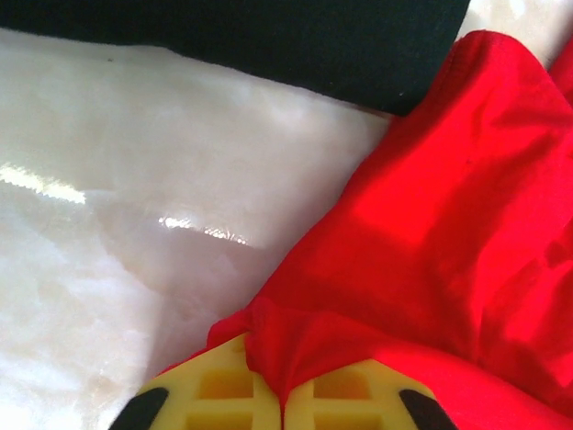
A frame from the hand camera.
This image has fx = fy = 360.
Measure the spot at (241, 49) to the spot at (347, 194), straight line. Give it in cm. Leave out the unit.
6.2
Of the spot at (347, 194) and the spot at (39, 198), is the latter farther from the camera?
no
Roughly how far is the spot at (529, 242) from the spot at (140, 260) in the actual scene? Give it in cm. Leave out the unit.
14.9
How much distance lies between the spot at (49, 119) and the spot at (39, 198), point to point? Give it in cm. Leave out the unit.
2.4
Which one is more in the foreground, the spot at (529, 242) or the spot at (241, 49)?
spot at (241, 49)
The spot at (49, 119) or the spot at (473, 208), which one's closer?
spot at (49, 119)
Find the distance between the spot at (140, 260) and the camera. Give it in cm. Leave out the unit.
12.2
